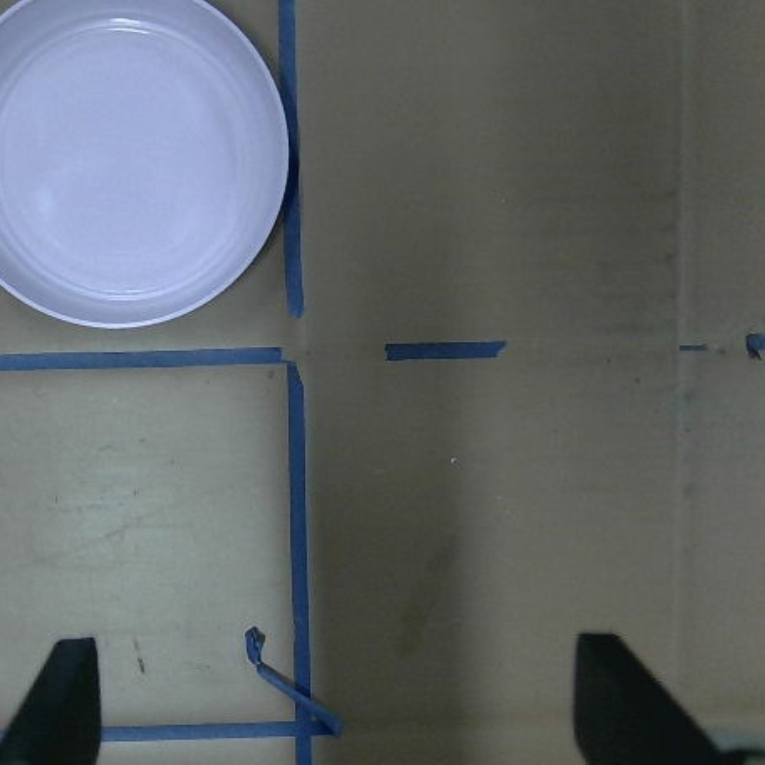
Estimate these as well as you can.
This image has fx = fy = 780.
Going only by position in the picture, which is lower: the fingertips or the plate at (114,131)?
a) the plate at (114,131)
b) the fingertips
b

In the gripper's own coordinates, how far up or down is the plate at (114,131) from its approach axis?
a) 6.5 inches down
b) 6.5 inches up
b

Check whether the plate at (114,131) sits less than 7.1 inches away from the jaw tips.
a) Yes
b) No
b

